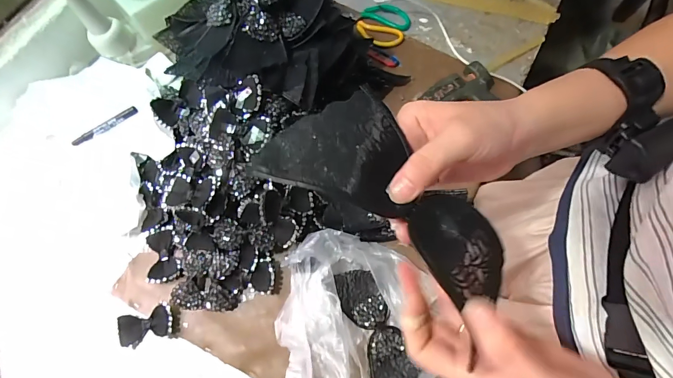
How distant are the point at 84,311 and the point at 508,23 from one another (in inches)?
38.02

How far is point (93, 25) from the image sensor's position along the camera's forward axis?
68.1 centimetres

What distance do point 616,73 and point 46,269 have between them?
809 millimetres

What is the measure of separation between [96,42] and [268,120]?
16.30 inches

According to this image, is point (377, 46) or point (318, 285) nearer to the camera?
point (318, 285)

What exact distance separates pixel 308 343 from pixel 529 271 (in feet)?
1.035

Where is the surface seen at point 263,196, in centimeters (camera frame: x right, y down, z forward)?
(-11.0, 1.1, 56.4)

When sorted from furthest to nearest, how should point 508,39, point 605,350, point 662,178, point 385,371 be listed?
point 508,39
point 385,371
point 605,350
point 662,178

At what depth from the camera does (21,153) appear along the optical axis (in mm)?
654

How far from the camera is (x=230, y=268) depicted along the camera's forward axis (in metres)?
0.593

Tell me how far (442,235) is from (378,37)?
63.2 centimetres

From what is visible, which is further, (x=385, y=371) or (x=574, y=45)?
(x=574, y=45)

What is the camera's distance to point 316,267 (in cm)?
59.9

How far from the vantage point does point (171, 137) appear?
0.613 meters

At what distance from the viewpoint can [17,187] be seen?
656mm

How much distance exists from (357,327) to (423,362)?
0.344 meters

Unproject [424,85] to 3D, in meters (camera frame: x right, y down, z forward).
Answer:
(0.172, -0.203, 0.738)

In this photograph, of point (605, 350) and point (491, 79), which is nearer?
point (605, 350)

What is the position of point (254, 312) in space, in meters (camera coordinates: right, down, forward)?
(-0.132, 0.199, 0.601)

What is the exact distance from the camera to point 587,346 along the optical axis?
1.070ft

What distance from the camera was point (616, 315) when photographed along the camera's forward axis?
30.8cm

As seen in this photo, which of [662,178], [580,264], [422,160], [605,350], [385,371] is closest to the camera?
[422,160]

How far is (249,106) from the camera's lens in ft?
1.890
